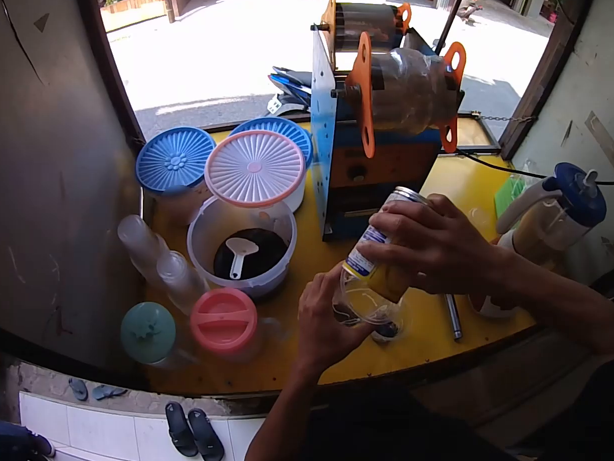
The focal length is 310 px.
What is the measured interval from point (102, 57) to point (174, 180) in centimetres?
32.8

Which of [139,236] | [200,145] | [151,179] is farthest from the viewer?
[200,145]

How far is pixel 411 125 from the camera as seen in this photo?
38.0 cm

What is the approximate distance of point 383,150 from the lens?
1.703ft

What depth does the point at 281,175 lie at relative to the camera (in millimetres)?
629

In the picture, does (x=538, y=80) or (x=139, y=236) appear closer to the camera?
(x=139, y=236)

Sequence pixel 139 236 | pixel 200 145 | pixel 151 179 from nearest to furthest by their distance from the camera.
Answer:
1. pixel 139 236
2. pixel 151 179
3. pixel 200 145

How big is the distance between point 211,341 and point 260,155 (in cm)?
39.8

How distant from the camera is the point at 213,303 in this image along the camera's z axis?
0.538 m

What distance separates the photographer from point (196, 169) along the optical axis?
654mm

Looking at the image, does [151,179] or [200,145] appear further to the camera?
[200,145]

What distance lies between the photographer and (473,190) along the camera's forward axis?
0.922 meters

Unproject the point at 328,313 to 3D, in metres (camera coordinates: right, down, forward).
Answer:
(0.025, 0.099, 0.363)

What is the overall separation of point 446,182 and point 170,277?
2.752 feet

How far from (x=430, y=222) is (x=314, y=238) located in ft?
1.669

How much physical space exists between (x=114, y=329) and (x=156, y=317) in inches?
7.51

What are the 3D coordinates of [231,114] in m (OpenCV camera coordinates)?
(-0.799, -1.186, 2.979)

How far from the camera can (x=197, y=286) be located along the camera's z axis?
60.7cm

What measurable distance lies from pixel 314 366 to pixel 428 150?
0.409 meters

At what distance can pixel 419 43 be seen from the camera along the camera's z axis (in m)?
0.480

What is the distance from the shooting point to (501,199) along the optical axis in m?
0.802

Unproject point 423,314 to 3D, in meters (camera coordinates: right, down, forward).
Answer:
(0.261, 0.194, 0.650)
